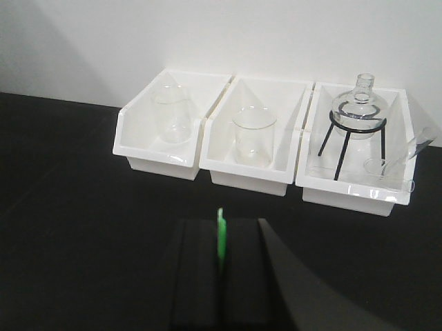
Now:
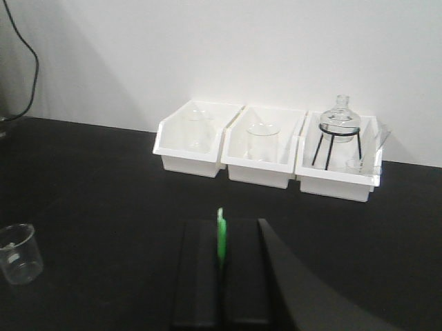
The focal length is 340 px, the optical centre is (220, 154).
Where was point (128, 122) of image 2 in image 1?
[93, 95]
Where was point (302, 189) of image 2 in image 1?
[304, 199]
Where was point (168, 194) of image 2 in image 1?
[133, 210]
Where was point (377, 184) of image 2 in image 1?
[406, 202]
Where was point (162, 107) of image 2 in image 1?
[130, 78]
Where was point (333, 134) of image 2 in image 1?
[348, 130]
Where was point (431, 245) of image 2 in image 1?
out of view
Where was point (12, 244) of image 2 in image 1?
out of view
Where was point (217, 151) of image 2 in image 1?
[194, 151]
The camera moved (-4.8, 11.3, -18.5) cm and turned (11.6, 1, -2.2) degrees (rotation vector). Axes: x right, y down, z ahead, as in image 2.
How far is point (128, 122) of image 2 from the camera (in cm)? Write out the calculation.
Same point in image 1: (93, 95)
Lens distortion: small
With the camera's turn undone = (93, 95) rotated by (-11.6, -1, 2.2) degrees = (89, 159)
Parallax in x = 89 - 128 = -39 px
Pixels from centre = 89 - 220 = -131 px
Depth = (focal length * move right - pixels from centre * move ahead) / parallax = (340 * (-4.8) - (-131) * (-18.5)) / (-39) = (-1632 - 2423.5) / (-39) = -4055.5 / (-39) = 104.0 cm
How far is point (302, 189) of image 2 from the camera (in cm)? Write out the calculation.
Same point in image 1: (304, 199)
Lens distortion: small
With the camera's turn undone = (304, 199) rotated by (-11.6, -1, 2.2) degrees = (299, 275)
Parallax in y = 275 - 189 = 86 px
Pixels from centre = 275 - 154 = 121 px
Depth = (focal length * move down - pixels from centre * move ahead) / parallax = (340 * 11.3 - 121 * (-18.5)) / 86 = (3842 - (-2238.5)) / 86 = 6080.5 / 86 = 70.7 cm
